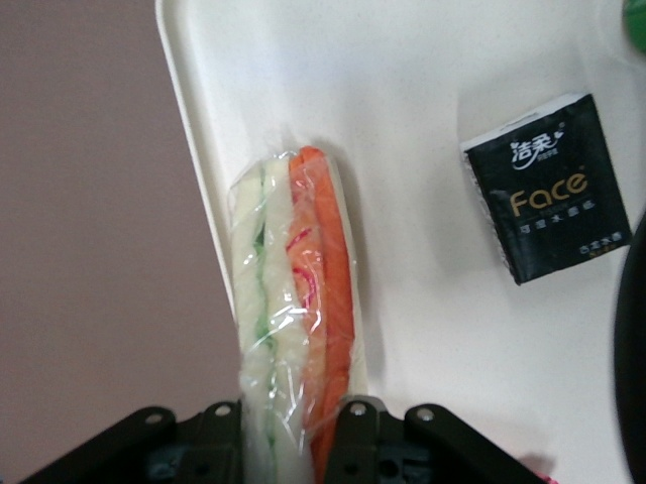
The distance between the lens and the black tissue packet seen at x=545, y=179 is 17 centimeters.
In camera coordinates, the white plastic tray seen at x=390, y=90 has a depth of 19 centimeters.
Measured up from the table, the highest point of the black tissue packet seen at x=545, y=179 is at 3 centimeters.
